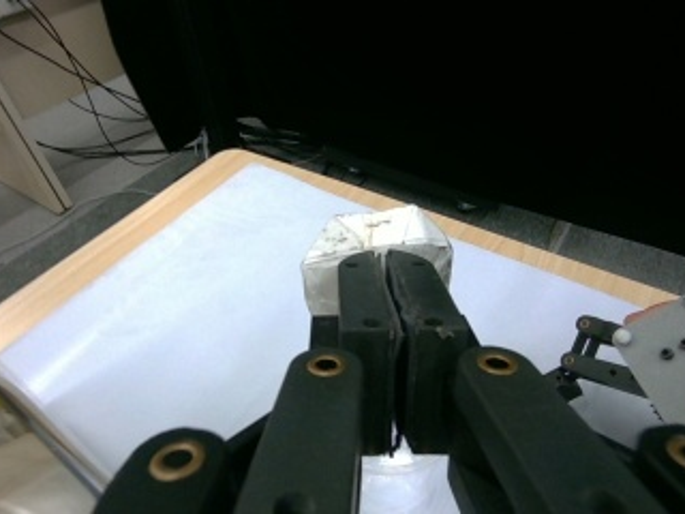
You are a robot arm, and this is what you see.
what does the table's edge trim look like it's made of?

Light-coloured wood or wood laminate

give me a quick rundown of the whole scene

A black gripper with its fingers close together points out over a table with a white surface and a light wood edge. A crumpled, whitish boxy object sits just beyond the fingertips, and part of another black and grey mechanism shows at the right. Behind the table there's a large black area, with a grey floor and some loose cables off to the left.

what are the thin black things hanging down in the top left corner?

Cables

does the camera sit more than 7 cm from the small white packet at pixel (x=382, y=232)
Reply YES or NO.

YES

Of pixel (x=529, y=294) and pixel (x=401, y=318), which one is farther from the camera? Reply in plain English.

I think pixel (x=529, y=294).

